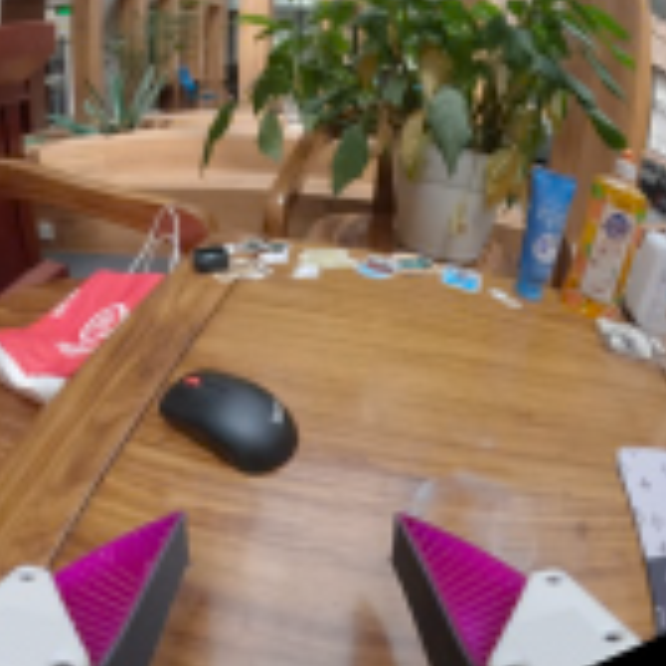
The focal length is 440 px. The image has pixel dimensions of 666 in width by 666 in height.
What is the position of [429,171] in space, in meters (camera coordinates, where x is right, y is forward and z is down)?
(0.210, 0.865, -0.343)

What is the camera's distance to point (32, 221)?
4.430 feet

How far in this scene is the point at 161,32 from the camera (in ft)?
15.167

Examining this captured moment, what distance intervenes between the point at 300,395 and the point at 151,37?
6.507 metres

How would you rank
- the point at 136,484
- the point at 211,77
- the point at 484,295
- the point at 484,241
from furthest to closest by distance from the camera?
the point at 211,77 > the point at 484,241 > the point at 484,295 > the point at 136,484

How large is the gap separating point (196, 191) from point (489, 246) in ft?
3.448

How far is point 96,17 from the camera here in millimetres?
3529

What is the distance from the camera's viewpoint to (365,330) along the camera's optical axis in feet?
1.333

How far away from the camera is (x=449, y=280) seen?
0.519 m

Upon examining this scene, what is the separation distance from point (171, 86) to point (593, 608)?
690.5 centimetres

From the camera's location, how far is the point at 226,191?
4.923ft

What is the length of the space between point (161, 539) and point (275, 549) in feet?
0.355

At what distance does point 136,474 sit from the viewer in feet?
0.801

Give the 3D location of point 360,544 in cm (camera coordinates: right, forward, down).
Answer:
(1.7, 22.3, 11.7)

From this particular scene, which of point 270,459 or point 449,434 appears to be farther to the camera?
point 449,434

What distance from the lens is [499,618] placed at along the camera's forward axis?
0.084 metres

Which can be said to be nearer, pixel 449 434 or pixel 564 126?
pixel 449 434

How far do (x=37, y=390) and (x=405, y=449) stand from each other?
42.8 centimetres

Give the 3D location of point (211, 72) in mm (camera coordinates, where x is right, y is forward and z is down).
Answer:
(-1786, 5754, -4156)

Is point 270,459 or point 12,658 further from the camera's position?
point 270,459

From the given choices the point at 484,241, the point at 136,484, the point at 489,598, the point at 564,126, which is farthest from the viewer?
the point at 564,126

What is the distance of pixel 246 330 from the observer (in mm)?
389

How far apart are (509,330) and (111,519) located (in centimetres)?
40.3
